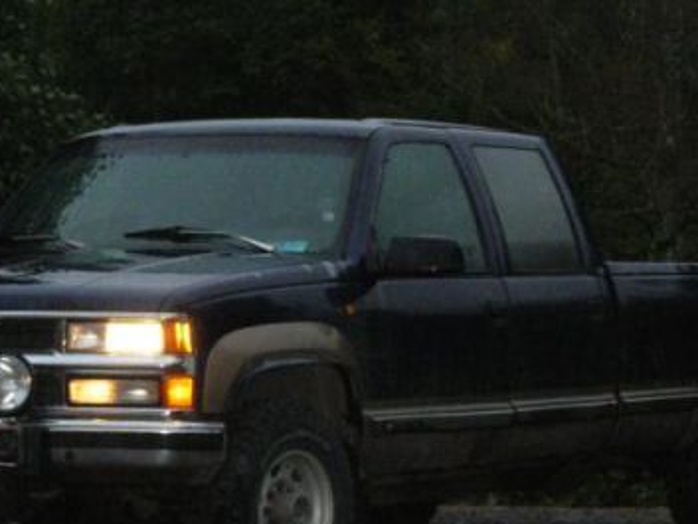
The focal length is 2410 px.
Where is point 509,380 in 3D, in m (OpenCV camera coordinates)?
(0.65, 0.48, 9.82)

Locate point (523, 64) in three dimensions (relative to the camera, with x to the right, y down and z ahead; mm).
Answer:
(2481, -2822, 34550)

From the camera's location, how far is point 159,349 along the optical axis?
26.4 feet

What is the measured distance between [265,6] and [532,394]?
56112 mm

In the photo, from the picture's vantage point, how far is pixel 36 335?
8.22 meters

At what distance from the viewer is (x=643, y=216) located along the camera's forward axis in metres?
30.7

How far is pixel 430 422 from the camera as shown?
929 centimetres

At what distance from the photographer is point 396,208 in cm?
957

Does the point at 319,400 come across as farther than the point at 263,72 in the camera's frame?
No

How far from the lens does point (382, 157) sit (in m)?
9.57

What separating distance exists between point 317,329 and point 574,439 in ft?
6.46

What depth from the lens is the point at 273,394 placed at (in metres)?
8.51

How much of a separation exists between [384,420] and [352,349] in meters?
0.32

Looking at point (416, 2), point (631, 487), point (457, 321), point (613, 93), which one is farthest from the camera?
point (416, 2)

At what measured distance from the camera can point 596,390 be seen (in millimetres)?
10418

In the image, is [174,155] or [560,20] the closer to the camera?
[174,155]

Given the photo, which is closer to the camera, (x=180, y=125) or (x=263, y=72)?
(x=180, y=125)

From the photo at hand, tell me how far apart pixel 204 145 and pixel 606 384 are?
2.12 metres

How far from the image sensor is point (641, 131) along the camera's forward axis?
31.0 meters

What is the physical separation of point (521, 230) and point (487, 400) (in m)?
0.98

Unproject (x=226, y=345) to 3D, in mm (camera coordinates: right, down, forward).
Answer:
(-417, 282, 8194)

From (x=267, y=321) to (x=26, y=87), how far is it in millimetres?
6842

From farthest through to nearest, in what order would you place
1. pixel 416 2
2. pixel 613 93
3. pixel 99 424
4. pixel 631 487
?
pixel 416 2 → pixel 613 93 → pixel 631 487 → pixel 99 424
